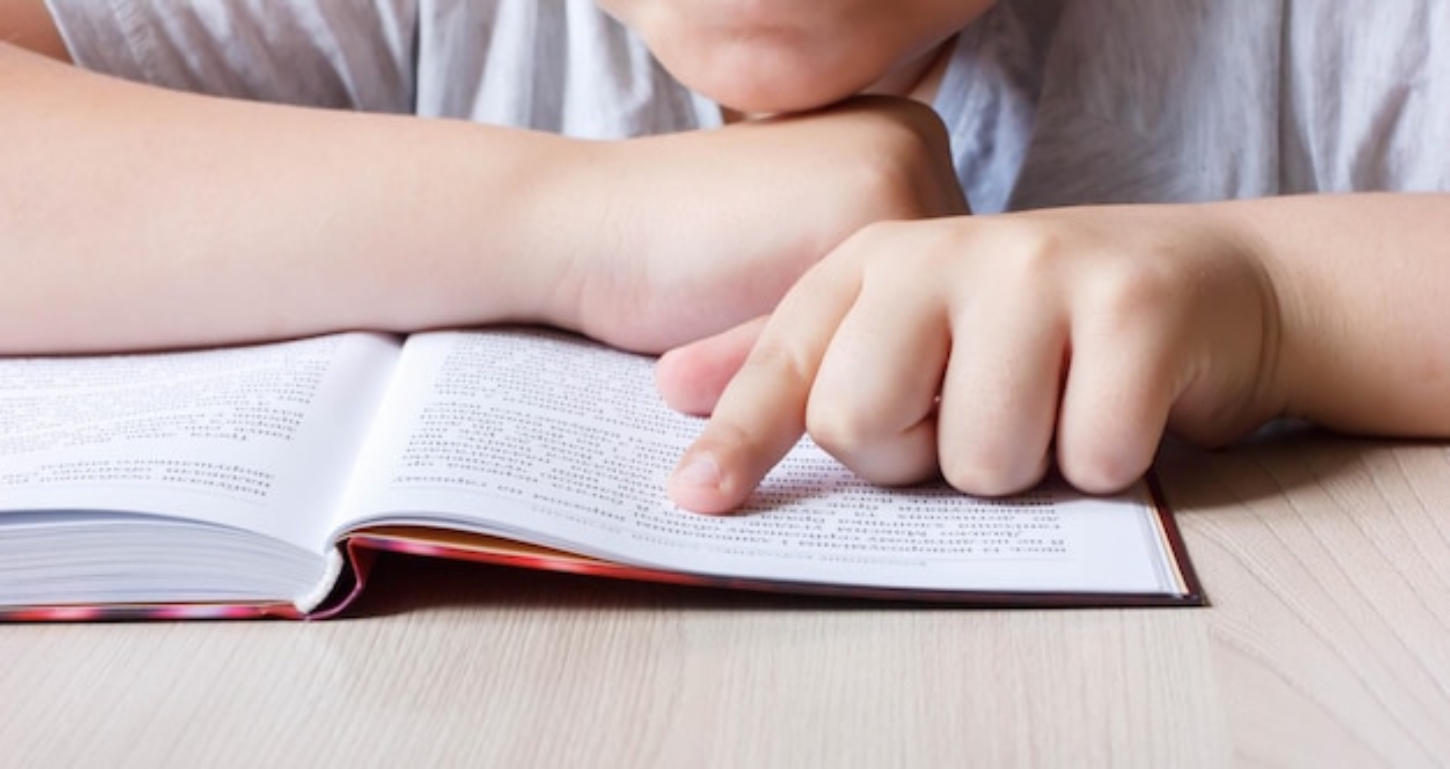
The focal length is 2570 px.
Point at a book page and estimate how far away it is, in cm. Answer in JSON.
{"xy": [624, 448], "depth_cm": 45.2}
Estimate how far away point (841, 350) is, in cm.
43.4
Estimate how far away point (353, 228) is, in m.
0.518
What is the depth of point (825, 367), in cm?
43.5
